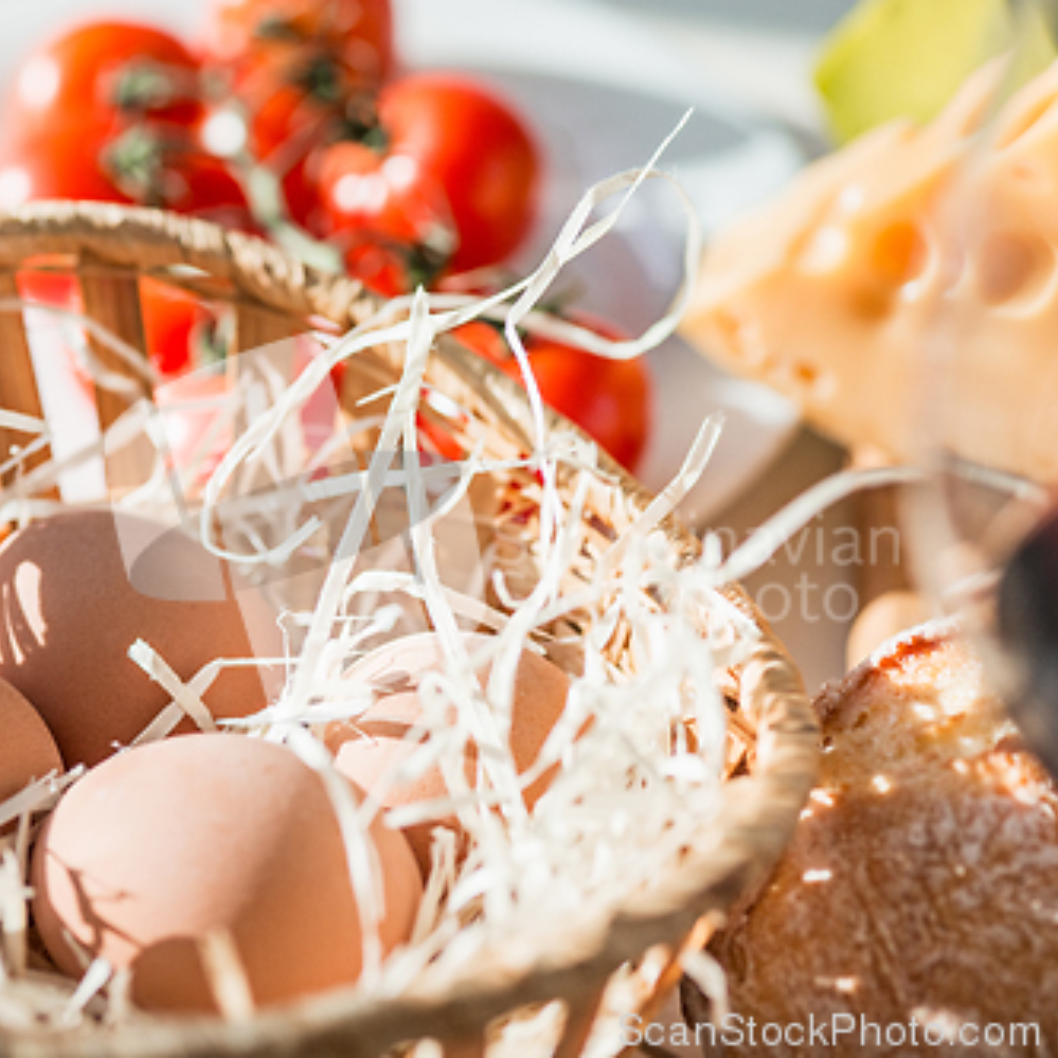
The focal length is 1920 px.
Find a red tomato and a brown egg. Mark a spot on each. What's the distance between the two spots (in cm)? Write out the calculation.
Red tomato: pixel (436, 179), depth ≈ 43.3 cm
Brown egg: pixel (211, 872), depth ≈ 24.3 cm
Offset across the image ≈ 12.4 cm
Depth offset = 43.3 - 24.3 = 19.0 cm
Total distance = √(offset across the image² + depth offset²) = √(12.4² + 19.0²) = 22.7 cm
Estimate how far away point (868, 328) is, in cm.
37.9
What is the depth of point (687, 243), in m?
0.41
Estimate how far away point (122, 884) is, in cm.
24.5
